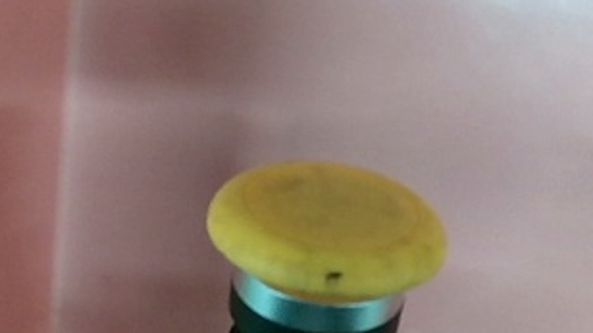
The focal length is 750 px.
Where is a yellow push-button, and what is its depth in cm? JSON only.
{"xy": [328, 233], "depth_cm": 11.8}
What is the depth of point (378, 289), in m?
0.115
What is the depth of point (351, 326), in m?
0.119
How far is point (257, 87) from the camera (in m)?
0.227
